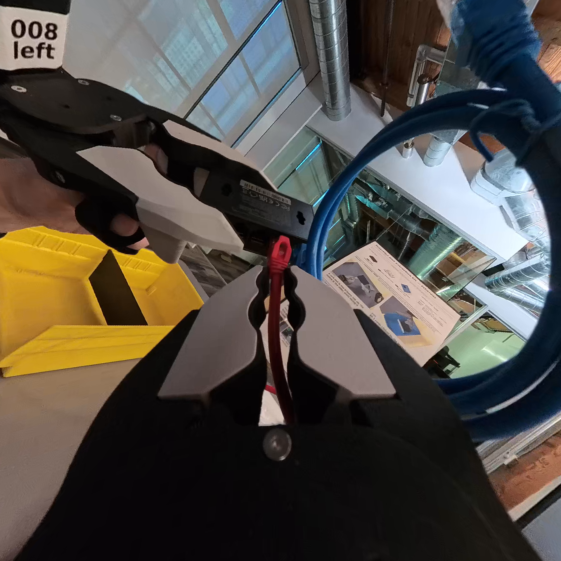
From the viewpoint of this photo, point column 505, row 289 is 2737 mm away.
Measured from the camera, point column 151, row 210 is 117 mm away.
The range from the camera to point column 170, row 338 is 81 mm.
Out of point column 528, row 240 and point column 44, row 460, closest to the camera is point column 44, row 460.
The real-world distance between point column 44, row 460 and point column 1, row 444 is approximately 41 mm.
